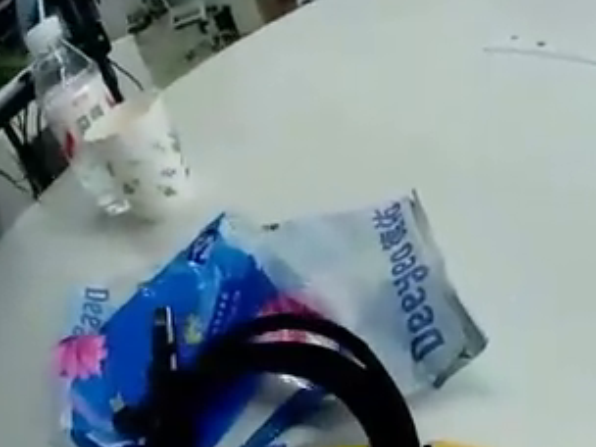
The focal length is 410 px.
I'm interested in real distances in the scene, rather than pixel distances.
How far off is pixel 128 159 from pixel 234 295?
0.142 metres

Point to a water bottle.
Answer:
(77, 100)

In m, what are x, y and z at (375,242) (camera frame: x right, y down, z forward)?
(0.037, 0.009, 0.197)

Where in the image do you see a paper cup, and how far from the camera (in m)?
(149, 151), 0.271 m

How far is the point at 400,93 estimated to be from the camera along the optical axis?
341 millimetres

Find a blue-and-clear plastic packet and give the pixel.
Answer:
[212, 285]

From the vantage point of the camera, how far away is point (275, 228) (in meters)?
0.229

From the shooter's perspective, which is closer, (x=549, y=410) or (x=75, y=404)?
(x=549, y=410)

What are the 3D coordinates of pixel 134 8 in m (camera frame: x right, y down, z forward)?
(-2.202, -2.698, 4.465)

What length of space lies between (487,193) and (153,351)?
19.4cm

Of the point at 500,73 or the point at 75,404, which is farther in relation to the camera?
the point at 500,73

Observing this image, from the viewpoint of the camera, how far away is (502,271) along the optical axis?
17.4 centimetres

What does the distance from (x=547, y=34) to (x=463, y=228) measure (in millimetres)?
343

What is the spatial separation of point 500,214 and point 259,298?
0.432 ft

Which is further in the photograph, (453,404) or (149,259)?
(149,259)

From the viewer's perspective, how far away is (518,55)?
349 millimetres

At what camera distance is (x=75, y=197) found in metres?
0.418

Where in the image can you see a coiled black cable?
(255, 400)

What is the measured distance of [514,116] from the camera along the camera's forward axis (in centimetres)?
26.7

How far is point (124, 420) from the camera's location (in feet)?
0.499

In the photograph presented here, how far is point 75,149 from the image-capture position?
29.5 centimetres
